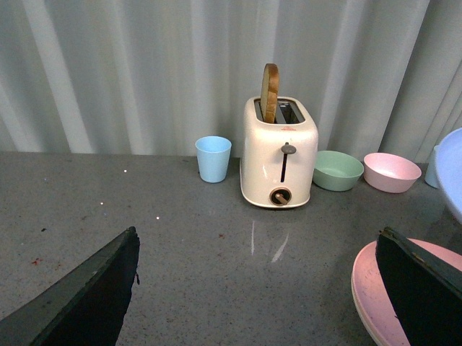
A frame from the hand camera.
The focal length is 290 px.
Question: Sideways distance, fingertips to the blue plate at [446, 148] (centimeters)? Format: JSON Use signs: + is right.
Answer: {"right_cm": 27.6}

Question: Align with the toaster: left or right? Format: JSON
Answer: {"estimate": "right"}

Question: How far in front of the tool tip does the toaster sit along the approach axis, ignoring sideways offset (centimeters)? Format: JSON
Answer: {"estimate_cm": 36.1}

Question: find the forward offset of the blue plate from the fingertips along the gripper's axis
Give it in centimeters. Format: JSON
Answer: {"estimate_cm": 26.6}

